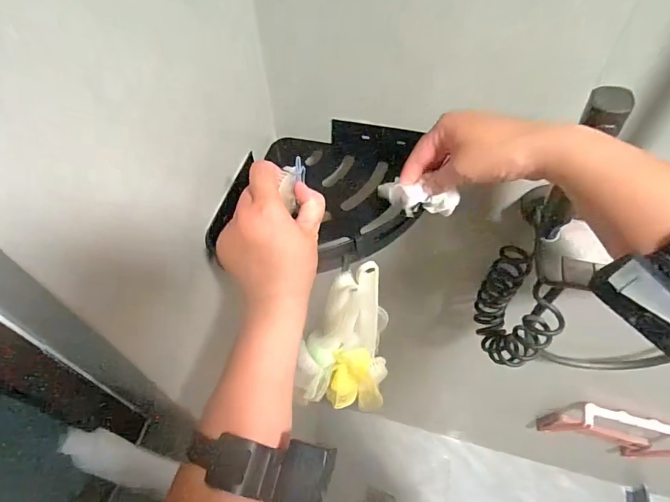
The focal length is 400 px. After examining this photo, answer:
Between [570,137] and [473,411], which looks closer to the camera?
[570,137]

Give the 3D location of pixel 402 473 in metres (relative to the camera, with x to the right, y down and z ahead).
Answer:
(0.222, 0.752, 1.375)

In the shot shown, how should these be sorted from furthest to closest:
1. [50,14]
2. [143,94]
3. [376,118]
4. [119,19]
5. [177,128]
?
[376,118] > [177,128] > [143,94] > [119,19] > [50,14]

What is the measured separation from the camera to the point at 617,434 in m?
1.052

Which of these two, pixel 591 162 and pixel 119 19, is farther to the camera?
pixel 591 162

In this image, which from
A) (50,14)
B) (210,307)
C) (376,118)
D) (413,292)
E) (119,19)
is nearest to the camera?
(50,14)

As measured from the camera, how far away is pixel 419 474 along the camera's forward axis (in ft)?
4.456

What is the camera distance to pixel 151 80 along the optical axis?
299 millimetres

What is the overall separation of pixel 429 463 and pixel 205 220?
1.290 metres

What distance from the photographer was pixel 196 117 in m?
0.358

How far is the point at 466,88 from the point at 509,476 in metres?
1.315

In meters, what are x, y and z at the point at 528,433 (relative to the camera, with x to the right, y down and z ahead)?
(0.607, 0.578, 1.318)

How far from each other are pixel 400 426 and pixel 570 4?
4.429ft

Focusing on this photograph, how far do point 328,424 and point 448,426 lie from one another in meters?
0.416

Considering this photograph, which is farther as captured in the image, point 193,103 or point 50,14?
point 193,103

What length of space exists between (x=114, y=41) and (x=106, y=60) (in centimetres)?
1.5

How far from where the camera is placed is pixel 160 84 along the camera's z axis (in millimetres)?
308

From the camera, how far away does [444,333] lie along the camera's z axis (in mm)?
1368

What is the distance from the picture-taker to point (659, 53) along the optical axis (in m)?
0.371

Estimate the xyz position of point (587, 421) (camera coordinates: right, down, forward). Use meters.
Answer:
(0.540, 0.369, 0.904)

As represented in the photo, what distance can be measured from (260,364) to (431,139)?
0.255 metres

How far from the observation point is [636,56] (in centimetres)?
37.5

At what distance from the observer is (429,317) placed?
137.6 centimetres
